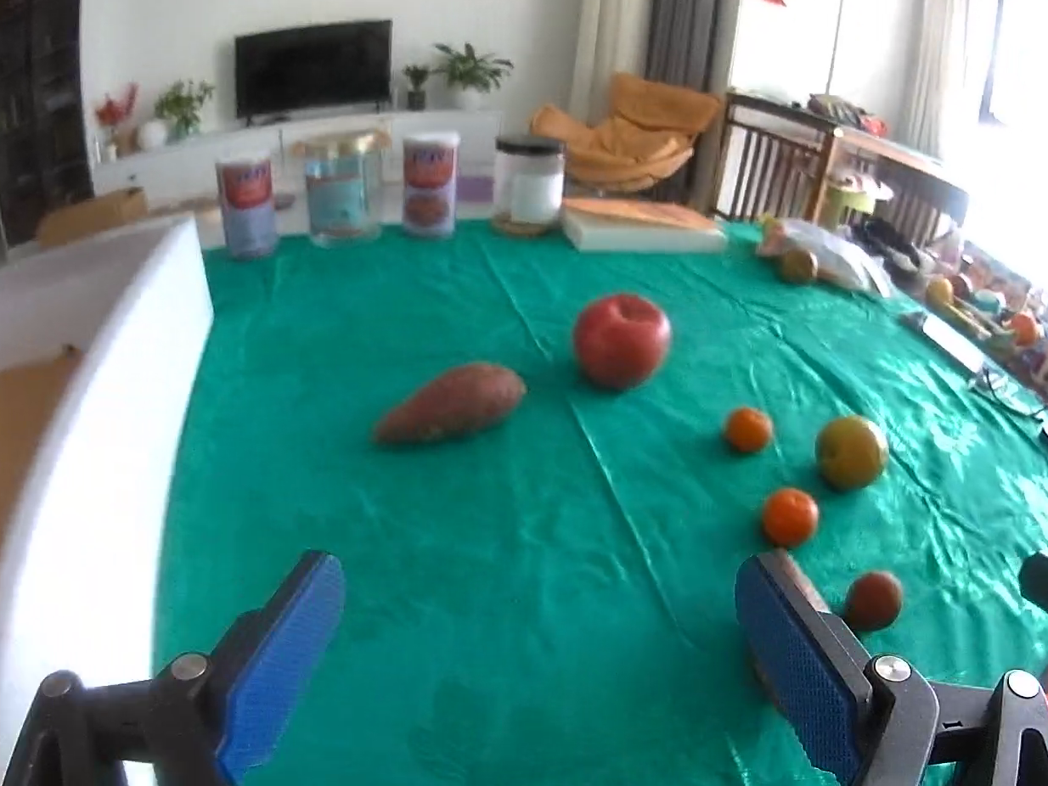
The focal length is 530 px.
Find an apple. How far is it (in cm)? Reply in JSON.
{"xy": [622, 341], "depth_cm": 33.8}
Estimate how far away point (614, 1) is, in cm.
211.8
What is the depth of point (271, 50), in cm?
199.7
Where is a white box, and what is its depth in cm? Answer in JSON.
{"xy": [119, 361], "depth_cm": 19.9}
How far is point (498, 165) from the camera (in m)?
0.565
